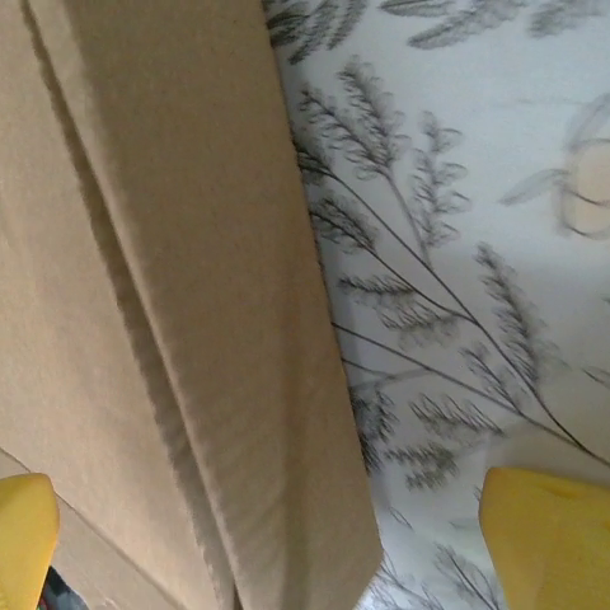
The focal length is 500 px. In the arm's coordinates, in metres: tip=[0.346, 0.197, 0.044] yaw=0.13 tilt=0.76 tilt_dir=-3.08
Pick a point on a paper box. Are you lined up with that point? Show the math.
Paper box: at (196, 318)
Spot straight below the gripper: (269, 493)
Error right in the picture ≈ -0.008 m
Error up in the picture ≈ 0.036 m
Picture right, in the arm's axes = (cos(yaw), sin(yaw)) = (cos(0.13), sin(0.13)) = (0.992, 0.130)
Picture up, in the arm's axes = (-sin(yaw), cos(yaw)) = (-0.130, 0.992)
Move = error right × picture right + error up × picture up = -0.008 × (0.992, 0.130) + 0.036 × (-0.130, 0.992) = (-0.013, 0.035) m
Target = tip + move = (0.346, 0.197) + (-0.013, 0.035) = (0.333, 0.232) m
Distance to move = √((-0.013)² + 0.035²) = 0.037 m
Lined up (within 0.02 m)? 0.037 ≥ 0.02, so no
